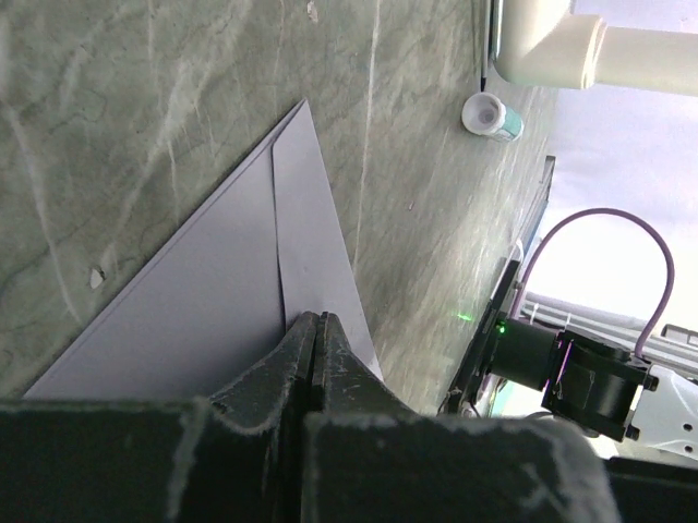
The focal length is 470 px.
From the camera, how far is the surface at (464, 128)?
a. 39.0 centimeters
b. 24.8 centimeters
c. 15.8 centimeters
b
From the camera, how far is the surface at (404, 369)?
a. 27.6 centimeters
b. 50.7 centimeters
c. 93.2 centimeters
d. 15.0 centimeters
a
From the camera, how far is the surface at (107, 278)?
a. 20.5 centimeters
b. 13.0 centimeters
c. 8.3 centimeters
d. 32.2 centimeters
c
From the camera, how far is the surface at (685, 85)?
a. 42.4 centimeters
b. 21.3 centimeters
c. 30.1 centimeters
b
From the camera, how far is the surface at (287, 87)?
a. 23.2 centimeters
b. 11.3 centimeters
b
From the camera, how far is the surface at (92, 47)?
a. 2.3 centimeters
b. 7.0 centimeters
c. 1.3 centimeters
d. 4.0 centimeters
b
